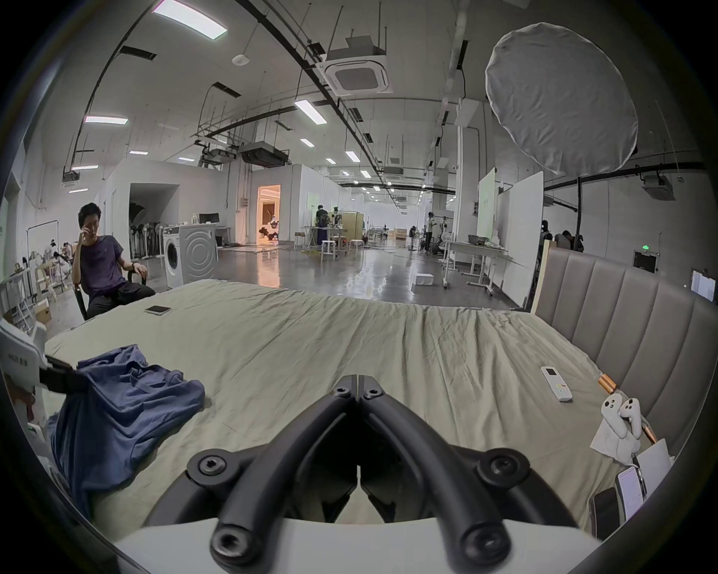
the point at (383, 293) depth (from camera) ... 2.78 m
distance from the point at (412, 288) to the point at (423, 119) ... 5.74 m
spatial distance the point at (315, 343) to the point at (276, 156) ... 7.59 m
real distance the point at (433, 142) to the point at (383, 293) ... 6.25 m
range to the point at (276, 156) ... 5.99 m
